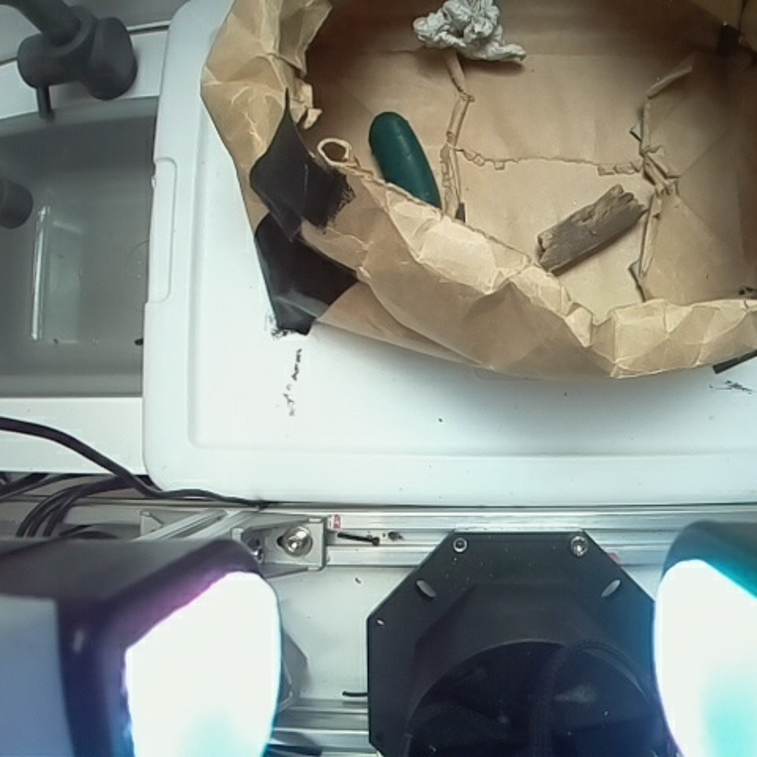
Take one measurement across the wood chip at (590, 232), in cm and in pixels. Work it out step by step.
Physical size ≈ 2.3 cm
Opposite edges: (577, 212), (600, 248)
Size in the image = √((600 − 577)² + (248 − 212)²) = 43 px
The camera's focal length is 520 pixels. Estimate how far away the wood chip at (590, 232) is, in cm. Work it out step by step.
Depth = focal length × physical size ÷ size in the image = 520 × 2.3 ÷ 43 = 27.8 cm
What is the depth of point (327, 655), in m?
0.28
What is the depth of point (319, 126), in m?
0.28
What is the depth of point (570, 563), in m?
0.26
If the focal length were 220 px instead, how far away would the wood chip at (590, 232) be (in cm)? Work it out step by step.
Depth = focal length × physical size ÷ size in the image = 220 × 2.3 ÷ 43 = 11.8 cm
